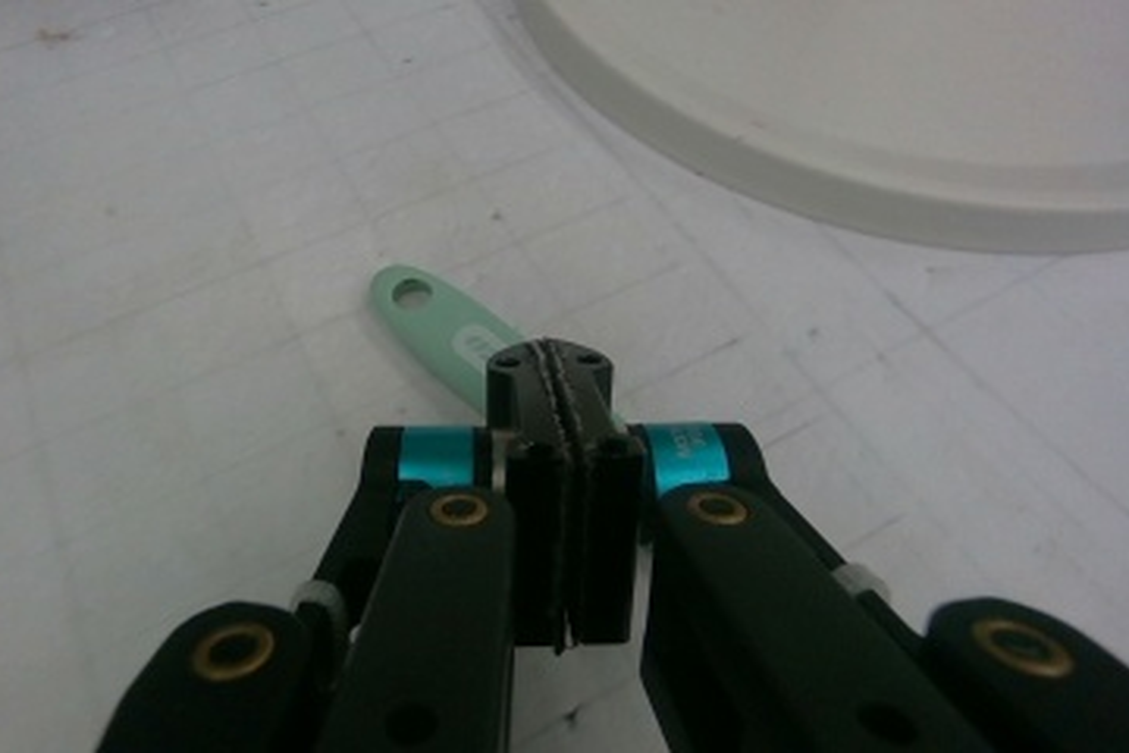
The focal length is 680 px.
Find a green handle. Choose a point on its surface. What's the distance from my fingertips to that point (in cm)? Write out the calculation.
Where the fingertips would meet: at (526, 415), depth ≈ 11.2 cm
Green handle: at (437, 321), depth ≈ 12.7 cm
Ahead = object depth - fingertip depth = 12.7 - 11.2 = 1.5 cm
Right of the fingertips ≈ -1.5 cm
Down from the fingertips ≈ -1.7 cm
Distance = √(ahead² + right² + down²) = √(1.5² + (-1.5)² + (-1.7)²) = 2.7 cm
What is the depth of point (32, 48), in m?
0.174
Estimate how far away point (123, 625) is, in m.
0.103
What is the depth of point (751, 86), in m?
0.140
